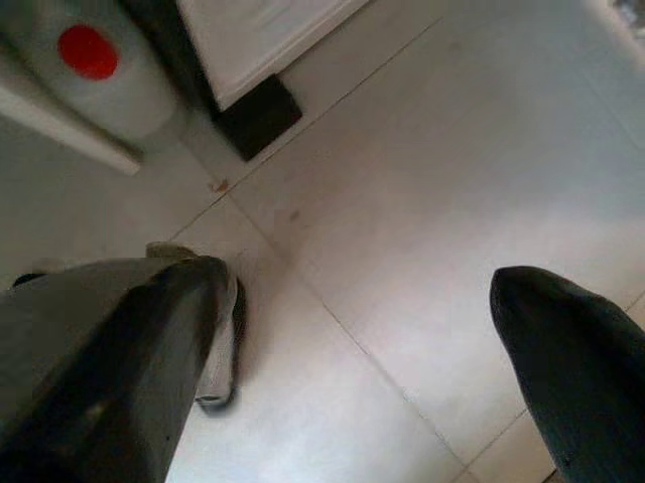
The breadth of the red cap is about 4 centimeters.
The object referred to as the red cap is roughly 5 centimeters long.
